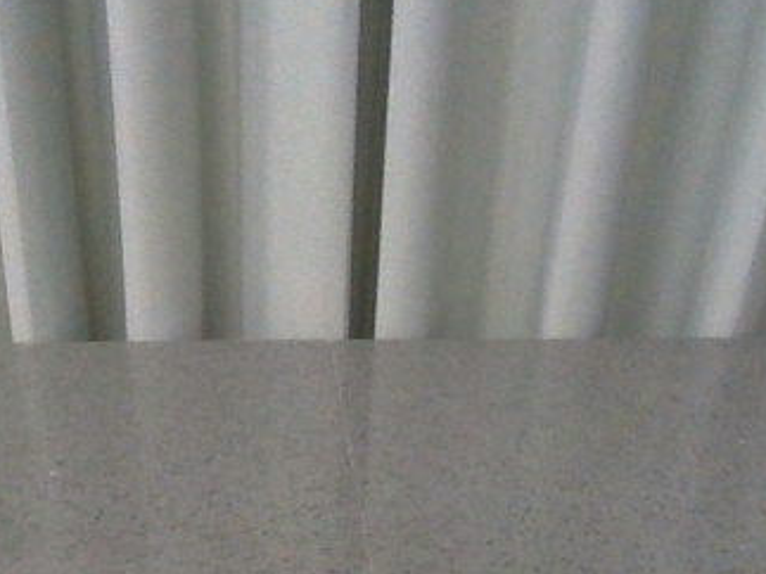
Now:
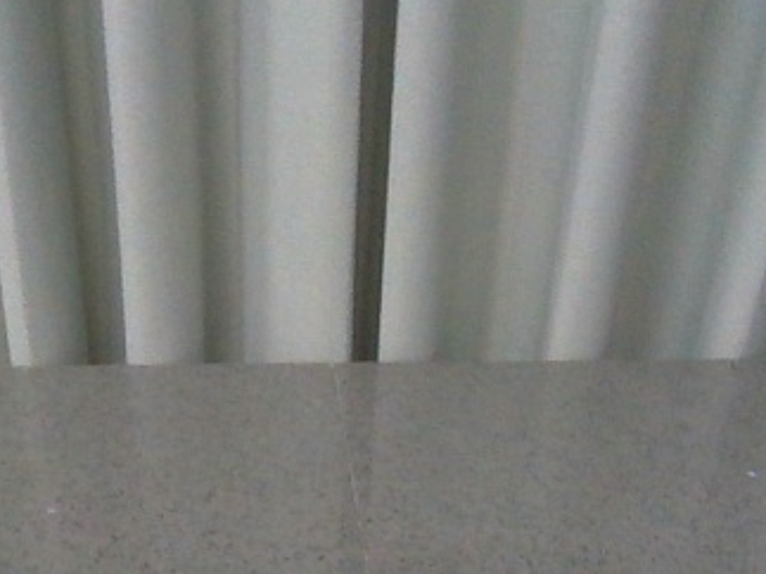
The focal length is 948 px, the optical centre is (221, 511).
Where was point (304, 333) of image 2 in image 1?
[302, 311]
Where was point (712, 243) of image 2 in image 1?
[703, 224]
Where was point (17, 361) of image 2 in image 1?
[19, 338]
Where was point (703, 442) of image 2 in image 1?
[693, 413]
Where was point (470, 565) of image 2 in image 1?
[465, 523]
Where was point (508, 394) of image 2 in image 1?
[502, 370]
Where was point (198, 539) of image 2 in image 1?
[197, 499]
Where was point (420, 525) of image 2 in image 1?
[416, 487]
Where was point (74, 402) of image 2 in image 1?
[75, 376]
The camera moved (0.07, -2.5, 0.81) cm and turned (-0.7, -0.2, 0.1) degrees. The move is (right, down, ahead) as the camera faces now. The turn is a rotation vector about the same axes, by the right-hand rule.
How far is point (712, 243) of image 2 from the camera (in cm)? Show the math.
In image 1: (703, 224)
Lens distortion: small
With the camera's turn undone = (703, 224) rotated by (0.7, 0.2, -0.1) degrees = (708, 210)
Disparity in y = 210 - 243 = -33 px
Pixels from centre = 210 - 511 = -301 px
Depth = (focal length × move down - pixels from centre × move ahead) / disparity = (948 × (-2.5) - (-301) × 0.81) / (-33) = (-2370 - (-243.81)) / (-33) = -2126.19 / (-33) = 64.4 cm
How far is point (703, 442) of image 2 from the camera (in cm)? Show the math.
In image 1: (693, 413)
Lens distortion: small
With the camera's turn undone = (693, 413) rotated by (0.7, 0.2, -0.1) degrees = (698, 400)
Disparity in y = 400 - 442 = -42 px
Pixels from centre = 400 - 511 = -111 px
Depth = (focal length × move down - pixels from centre × move ahead) / disparity = (948 × (-2.5) - (-111) × 0.81) / (-42) = (-2370 - (-89.91)) / (-42) = -2280.09 / (-42) = 54.3 cm
